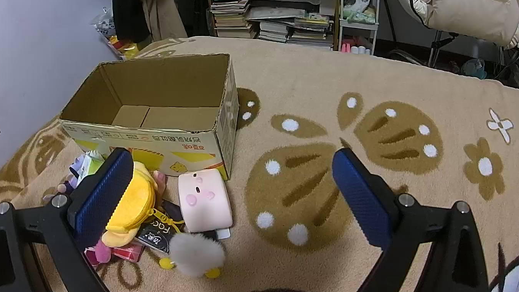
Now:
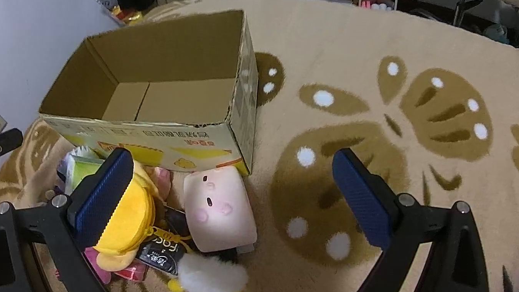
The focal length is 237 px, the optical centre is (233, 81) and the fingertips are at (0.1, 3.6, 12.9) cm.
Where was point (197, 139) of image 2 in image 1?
[192, 144]
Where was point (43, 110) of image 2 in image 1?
[63, 117]
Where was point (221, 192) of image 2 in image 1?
[207, 185]
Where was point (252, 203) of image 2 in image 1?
[230, 200]
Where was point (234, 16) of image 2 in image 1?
[221, 58]
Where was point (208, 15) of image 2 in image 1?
[201, 56]
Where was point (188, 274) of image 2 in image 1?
[178, 248]
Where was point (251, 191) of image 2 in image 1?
[229, 192]
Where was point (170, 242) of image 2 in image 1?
[165, 225]
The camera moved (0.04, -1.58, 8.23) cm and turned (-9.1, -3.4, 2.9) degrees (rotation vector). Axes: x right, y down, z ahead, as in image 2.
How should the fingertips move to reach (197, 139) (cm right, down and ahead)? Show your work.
In image 1: (192, 144)
Lens distortion: small
With the camera's turn undone = (192, 144) rotated by (9.1, 3.4, -2.9) degrees = (210, 106)
Disparity in y = 106 − 139 = -33 px
Pixels from centre = 106 − 81 = 25 px
Depth = (focal length × move down − pixels from centre × move ahead) ÷ disparity = (237 × (-1.58) − 25 × 8.23) ÷ (-33) = (-374.46 − 205.75) ÷ (-33) = -580.21 ÷ (-33) = 17.6 cm
Right of the camera ≈ -2.7 cm
Down from the camera ≈ 4.5 cm
Offset = (right, down, depth) − fingertips = (-2.7, 4.5, 17.6) − (0.1, 3.6, 12.9) = (-2.8, 0.9, 4.7) cm
Is that point where the fingertips would close? no
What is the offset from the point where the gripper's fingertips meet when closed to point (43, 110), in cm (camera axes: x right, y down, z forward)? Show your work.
In image 1: (63, 117)
Lens distortion: too large to triangulate
Estimated depth ≈ 22.3 cm
Right of the camera ≈ -23.6 cm
Down from the camera ≈ 3.6 cm
Offset = (right, down, depth) − fingertips = (-23.6, 3.6, 22.3) − (0.1, 3.6, 12.9) = (-23.7, 0.0, 9.4) cm
Is that point where the fingertips would close? no
